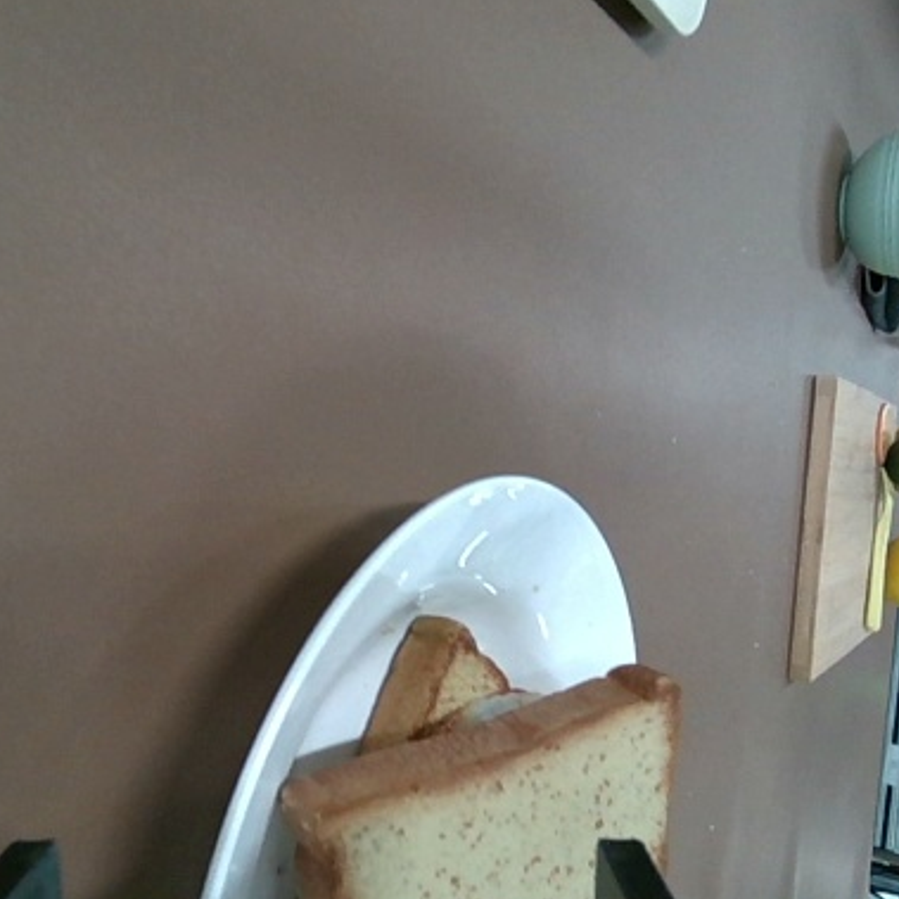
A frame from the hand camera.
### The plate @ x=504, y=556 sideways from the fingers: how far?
Roughly 4.5 centimeters right.

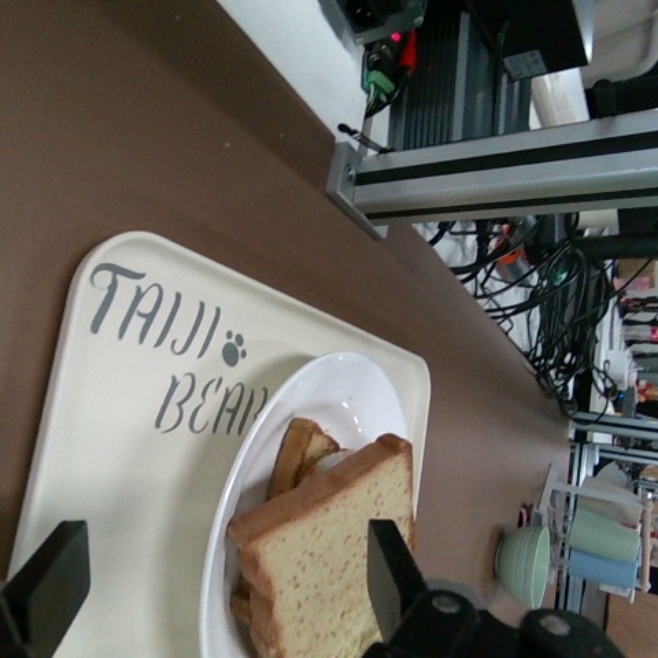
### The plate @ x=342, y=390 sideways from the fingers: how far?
Roughly 6.2 centimeters right.

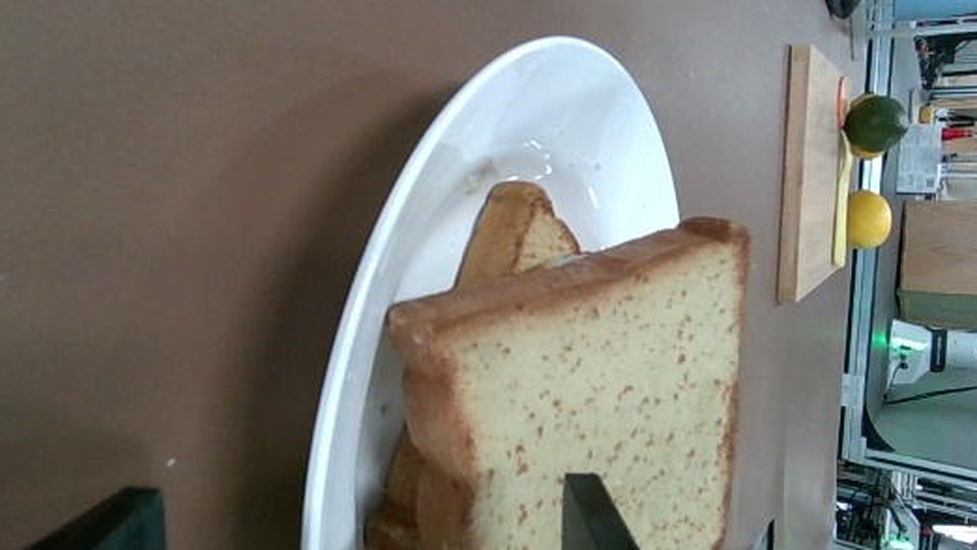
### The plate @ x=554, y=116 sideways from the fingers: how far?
Roughly 5.5 centimeters right.

